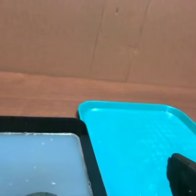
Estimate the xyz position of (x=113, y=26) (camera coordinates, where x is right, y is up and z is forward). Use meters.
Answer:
(0.049, 0.229, 0.577)

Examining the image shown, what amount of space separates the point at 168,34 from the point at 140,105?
0.988ft

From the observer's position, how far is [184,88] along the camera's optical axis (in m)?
0.742

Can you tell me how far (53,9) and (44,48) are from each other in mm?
119

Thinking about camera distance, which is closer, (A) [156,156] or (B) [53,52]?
(A) [156,156]

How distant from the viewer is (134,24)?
58.9cm

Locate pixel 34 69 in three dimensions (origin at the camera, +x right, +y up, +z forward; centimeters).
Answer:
(-21.6, 9.7, 58.4)

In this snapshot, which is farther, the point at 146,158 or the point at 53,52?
the point at 53,52

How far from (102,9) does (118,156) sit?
43.4 centimetres

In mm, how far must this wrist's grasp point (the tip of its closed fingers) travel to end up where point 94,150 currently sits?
250

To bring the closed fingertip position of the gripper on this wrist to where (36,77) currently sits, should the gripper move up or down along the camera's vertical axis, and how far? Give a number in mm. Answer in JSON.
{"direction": "up", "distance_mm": 103}

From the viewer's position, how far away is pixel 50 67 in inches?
23.42

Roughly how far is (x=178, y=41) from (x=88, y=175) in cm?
58.1

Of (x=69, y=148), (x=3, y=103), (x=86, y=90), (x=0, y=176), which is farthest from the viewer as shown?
(x=86, y=90)

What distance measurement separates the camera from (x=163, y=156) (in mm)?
361

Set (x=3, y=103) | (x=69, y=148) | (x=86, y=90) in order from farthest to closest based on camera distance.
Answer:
(x=86, y=90)
(x=3, y=103)
(x=69, y=148)

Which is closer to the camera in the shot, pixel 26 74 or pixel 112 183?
pixel 112 183

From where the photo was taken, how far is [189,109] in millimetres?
583

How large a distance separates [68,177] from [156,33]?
21.63 inches

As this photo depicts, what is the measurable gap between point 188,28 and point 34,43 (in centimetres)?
52.7

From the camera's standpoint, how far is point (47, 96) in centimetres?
47.6

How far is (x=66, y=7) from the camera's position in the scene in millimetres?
517

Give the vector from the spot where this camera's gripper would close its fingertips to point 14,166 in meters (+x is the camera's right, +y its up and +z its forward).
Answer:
(-0.120, -0.074, 0.169)

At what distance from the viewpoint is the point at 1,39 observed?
516 millimetres

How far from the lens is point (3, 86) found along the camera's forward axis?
472 millimetres

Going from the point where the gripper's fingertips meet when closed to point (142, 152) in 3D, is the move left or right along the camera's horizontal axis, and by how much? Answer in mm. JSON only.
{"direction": "right", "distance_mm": 97}

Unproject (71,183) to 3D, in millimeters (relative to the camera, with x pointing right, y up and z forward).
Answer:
(-41, -129, 263)
